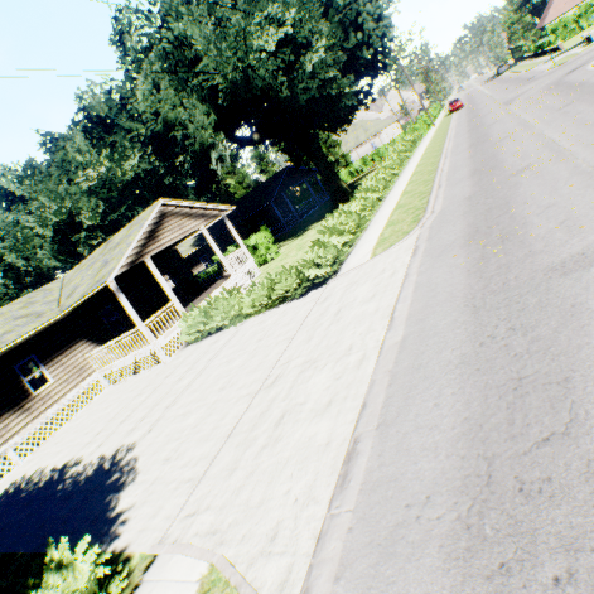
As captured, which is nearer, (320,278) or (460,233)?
(460,233)

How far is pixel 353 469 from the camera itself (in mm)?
5723

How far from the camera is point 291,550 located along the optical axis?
509cm

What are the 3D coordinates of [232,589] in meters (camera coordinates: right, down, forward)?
(-0.77, 3.36, 4.94)

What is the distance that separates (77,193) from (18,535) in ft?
146

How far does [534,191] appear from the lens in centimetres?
1136

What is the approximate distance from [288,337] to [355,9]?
24508 millimetres

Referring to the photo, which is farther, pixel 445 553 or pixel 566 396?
pixel 566 396

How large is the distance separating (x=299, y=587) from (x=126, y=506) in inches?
207

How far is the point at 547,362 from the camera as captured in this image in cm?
554

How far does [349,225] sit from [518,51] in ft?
276

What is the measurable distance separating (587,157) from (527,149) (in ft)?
15.9

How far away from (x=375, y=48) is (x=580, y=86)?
1329 centimetres

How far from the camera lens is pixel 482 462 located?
15.6 ft

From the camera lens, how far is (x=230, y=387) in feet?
36.1

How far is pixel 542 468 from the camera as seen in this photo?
4342mm

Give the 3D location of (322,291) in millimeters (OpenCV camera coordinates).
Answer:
(824, -231, 14251)

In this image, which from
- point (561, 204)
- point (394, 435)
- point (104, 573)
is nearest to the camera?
point (394, 435)

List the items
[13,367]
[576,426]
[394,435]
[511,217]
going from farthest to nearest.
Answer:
[13,367]
[511,217]
[394,435]
[576,426]

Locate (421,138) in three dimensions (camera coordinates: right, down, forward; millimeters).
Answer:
(14168, -18394, 46363)

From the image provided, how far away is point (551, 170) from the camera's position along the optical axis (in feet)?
39.4

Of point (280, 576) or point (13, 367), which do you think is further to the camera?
point (13, 367)

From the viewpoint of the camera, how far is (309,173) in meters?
47.0
